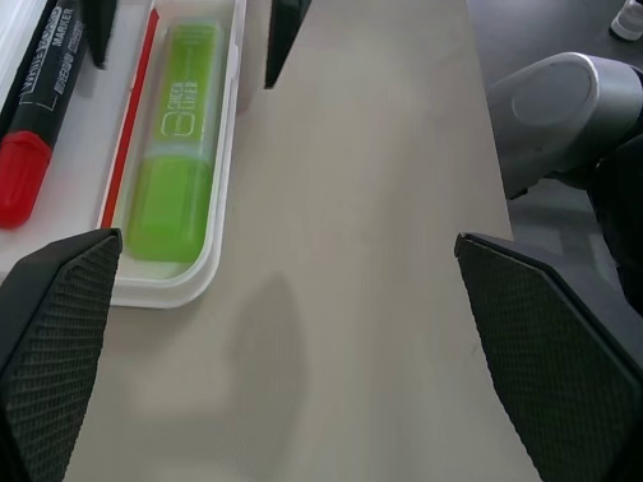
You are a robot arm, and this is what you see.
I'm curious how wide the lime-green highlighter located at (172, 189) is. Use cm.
2.4 centimeters

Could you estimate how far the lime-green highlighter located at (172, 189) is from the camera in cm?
16.9 centimeters

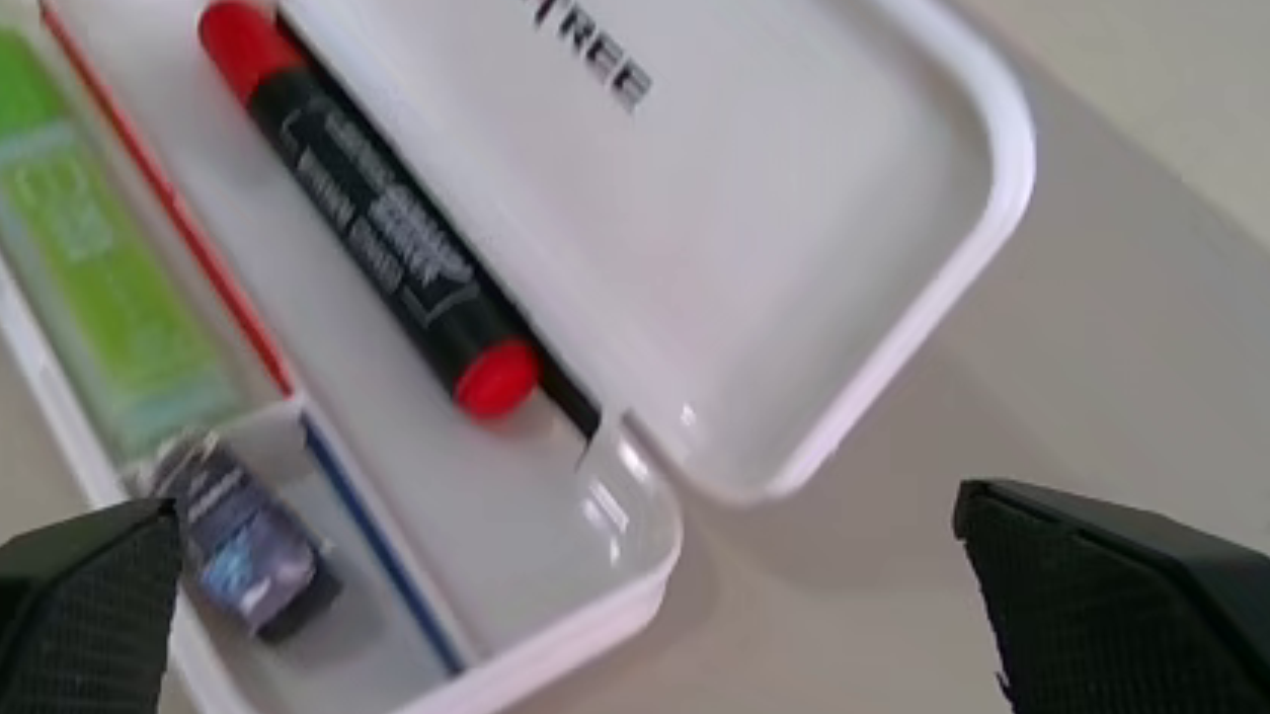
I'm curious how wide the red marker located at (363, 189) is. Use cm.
1.9 centimeters

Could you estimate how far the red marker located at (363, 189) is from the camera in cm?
23.7 centimeters

